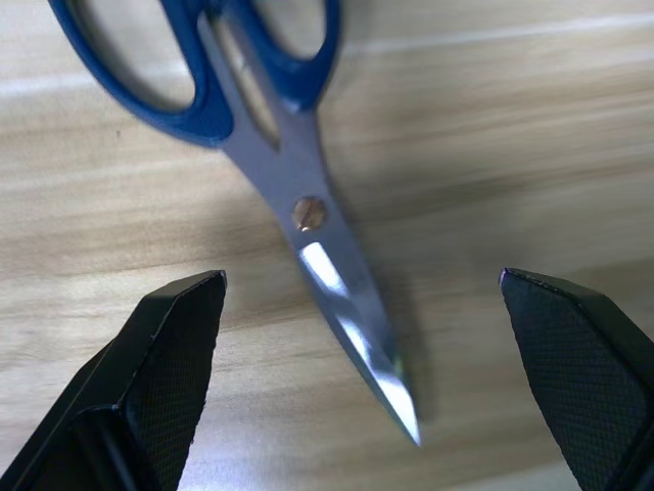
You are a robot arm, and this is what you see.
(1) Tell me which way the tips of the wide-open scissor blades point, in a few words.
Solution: The blades are closed, pointing down and right.
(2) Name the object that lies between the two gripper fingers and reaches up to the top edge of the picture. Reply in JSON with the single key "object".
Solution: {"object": "scissors"}
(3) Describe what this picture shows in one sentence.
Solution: A pair of closed scissors with blue handles lies on a light wood-grain surface, with two black gripper fingers reaching in from the lower left and right.
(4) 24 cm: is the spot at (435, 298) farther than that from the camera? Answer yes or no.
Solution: no
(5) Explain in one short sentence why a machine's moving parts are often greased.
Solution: Grease reduces friction and wear between parts that rub together.
